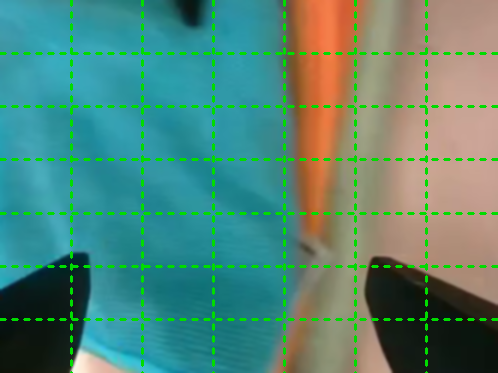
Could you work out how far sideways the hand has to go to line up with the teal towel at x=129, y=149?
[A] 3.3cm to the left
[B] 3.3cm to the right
A
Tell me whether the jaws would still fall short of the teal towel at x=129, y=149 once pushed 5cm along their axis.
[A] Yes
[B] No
A
